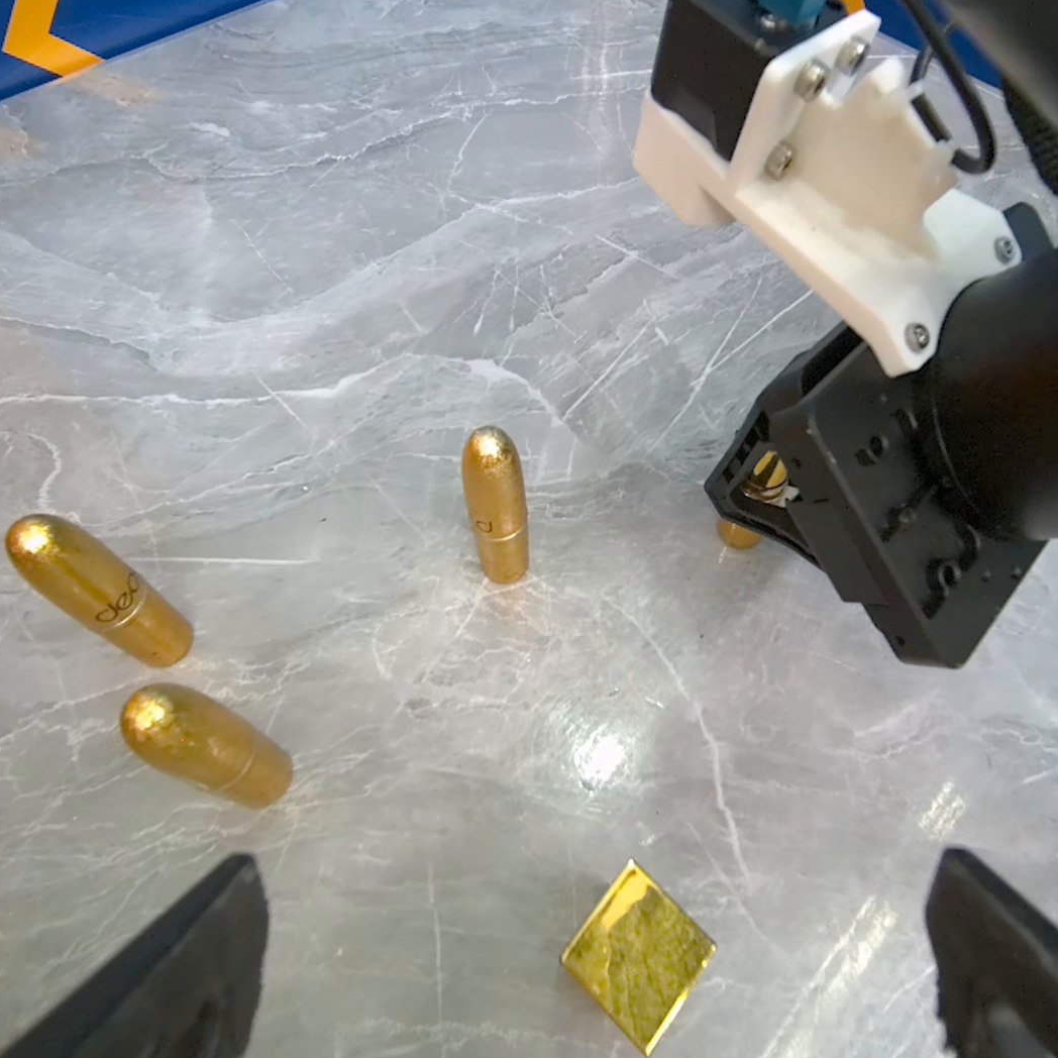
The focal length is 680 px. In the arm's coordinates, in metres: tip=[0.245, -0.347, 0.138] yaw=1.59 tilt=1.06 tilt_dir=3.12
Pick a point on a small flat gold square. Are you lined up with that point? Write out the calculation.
Small flat gold square: at (640, 956)
Going straight down, the gripper lands at: (587, 915)
Gap right in the picture ~ 0.010 m
Gap up in the picture ~ -0.006 m
Picture right, in the arm's axes = (cos(yaw), sin(yaw)) = (cos(1.59), sin(1.59)) = (-0.019, 1.000)
Picture up, in the arm's axes = (-sin(yaw), cos(yaw)) = (-1.000, -0.019)
Move = gap right * picture right + gap up * picture up = 0.010 * (-0.019, 1.000) + (-0.006) * (-1.000, -0.019) = (0.006, 0.010) m
Goal = tip + move = (0.245, -0.347) + (0.006, 0.010) = (0.251, -0.337) m
Distance to move = sqrt(0.006**2 + 0.010**2) = 0.012 m
Lined up (within 0.02 m)? 0.012 < 0.02, so yes
